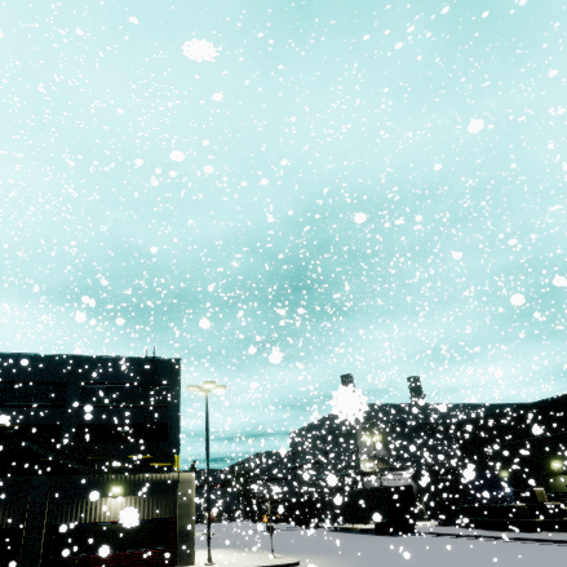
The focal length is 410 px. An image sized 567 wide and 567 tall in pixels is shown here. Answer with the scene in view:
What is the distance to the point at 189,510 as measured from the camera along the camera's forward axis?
22.4 meters

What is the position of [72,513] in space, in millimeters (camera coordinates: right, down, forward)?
(-11576, 12799, 20584)

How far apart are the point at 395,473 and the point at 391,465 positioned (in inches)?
76.4

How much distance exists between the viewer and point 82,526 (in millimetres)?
20533

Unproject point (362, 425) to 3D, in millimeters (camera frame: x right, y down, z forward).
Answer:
(10436, 19871, 55516)

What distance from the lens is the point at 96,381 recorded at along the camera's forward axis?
31.8 metres

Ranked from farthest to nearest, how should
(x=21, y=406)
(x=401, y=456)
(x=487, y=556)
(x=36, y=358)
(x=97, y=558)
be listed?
(x=401, y=456) → (x=36, y=358) → (x=21, y=406) → (x=487, y=556) → (x=97, y=558)

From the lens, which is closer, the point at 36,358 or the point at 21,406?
the point at 21,406

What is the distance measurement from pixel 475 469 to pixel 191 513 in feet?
129

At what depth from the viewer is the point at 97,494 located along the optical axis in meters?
6.03

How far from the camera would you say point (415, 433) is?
189 feet

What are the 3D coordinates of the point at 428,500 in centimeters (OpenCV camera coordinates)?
(1853, 2872, 5298)

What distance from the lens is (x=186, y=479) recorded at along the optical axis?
23.2 meters

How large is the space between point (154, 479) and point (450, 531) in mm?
25533

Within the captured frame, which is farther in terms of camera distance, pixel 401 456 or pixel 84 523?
pixel 401 456

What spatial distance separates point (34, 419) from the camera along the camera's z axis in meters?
28.9

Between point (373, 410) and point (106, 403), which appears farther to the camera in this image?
point (373, 410)

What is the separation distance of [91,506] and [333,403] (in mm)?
25047

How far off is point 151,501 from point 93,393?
12565mm

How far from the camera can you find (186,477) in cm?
2328

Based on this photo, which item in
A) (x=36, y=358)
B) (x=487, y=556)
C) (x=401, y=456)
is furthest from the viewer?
(x=401, y=456)

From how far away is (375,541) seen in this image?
103 ft

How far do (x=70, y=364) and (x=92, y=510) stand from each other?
13.8 m
